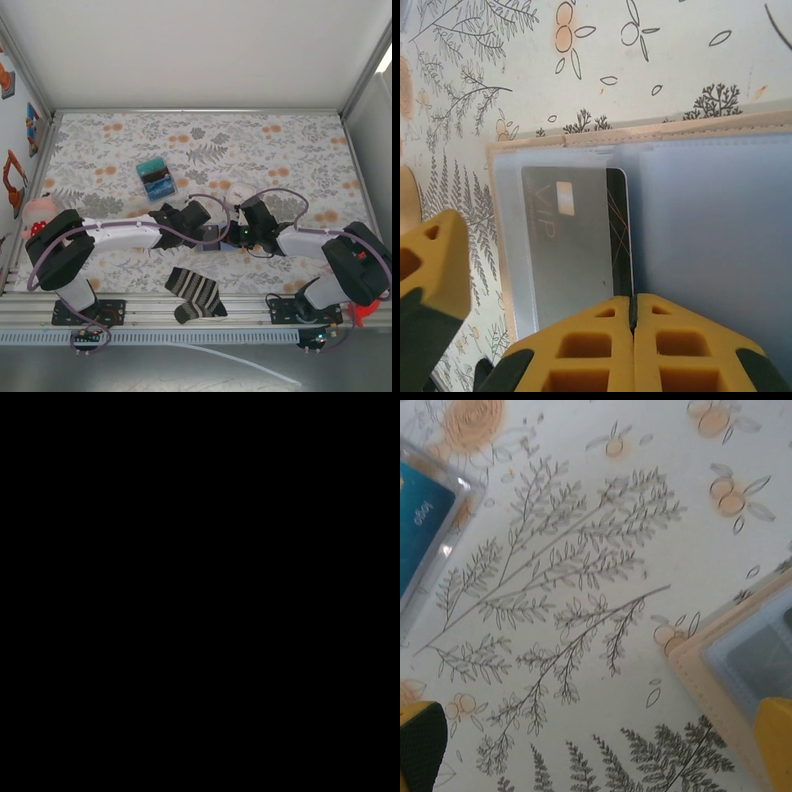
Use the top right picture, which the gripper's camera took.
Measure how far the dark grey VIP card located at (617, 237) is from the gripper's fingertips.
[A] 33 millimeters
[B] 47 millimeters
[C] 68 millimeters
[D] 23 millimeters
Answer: [D] 23 millimeters
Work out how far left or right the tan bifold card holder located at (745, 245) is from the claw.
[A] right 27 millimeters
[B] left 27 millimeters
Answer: [A] right 27 millimeters
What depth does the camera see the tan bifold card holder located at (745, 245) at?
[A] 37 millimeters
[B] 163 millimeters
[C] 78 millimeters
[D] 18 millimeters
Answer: [C] 78 millimeters
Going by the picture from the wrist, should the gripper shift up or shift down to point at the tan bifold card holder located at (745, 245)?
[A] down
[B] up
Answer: [B] up
